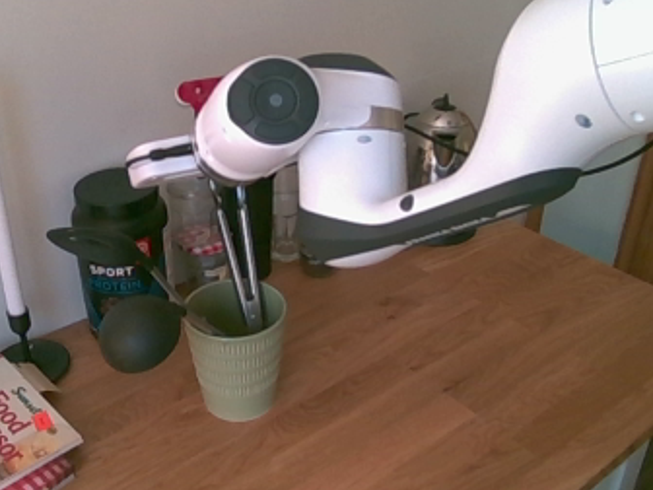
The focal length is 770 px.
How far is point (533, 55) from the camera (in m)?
0.489
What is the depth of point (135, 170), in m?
0.773
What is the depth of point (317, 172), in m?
0.656
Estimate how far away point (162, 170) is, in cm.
75.2
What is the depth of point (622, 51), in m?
0.445
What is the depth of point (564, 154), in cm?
50.8
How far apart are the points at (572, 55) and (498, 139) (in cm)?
7.6
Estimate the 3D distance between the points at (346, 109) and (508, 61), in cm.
15.2
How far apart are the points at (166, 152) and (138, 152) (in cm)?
3.5
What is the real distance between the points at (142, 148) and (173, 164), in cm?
3.4
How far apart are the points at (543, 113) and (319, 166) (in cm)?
20.7
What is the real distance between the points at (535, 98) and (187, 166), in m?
0.362
